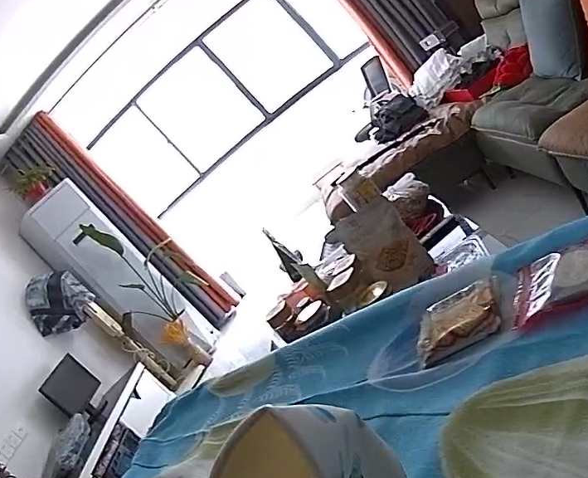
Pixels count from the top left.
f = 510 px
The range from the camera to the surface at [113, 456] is 2.27 m.
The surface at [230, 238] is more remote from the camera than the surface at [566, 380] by 5.04 m.
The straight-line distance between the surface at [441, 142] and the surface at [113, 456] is 2.19 m.
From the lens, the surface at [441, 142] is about 2.30 m away.
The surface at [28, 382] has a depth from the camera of 2.63 m.
